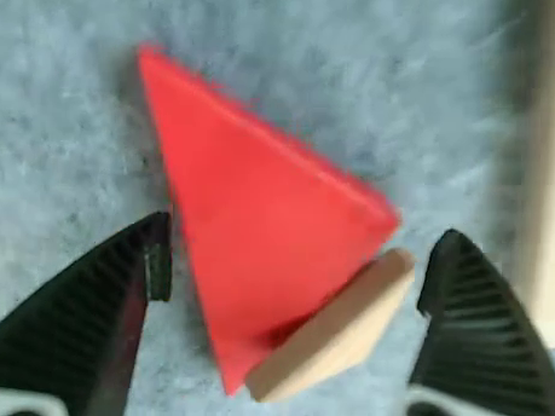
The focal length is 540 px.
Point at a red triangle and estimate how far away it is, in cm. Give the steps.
Position in the image: (282, 226)
Edges: (183, 221), (352, 177)
Apparent size = √((352 - 183)² + (221 - 177)²) = 175 px
Physical size ≈ 3.9 cm
Distance = focal length × physical size / apparent size = 540 × 3.9 / 175 = 12.0 cm
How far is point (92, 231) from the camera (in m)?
0.13
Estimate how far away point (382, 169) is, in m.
0.12
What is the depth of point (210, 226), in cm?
12.0
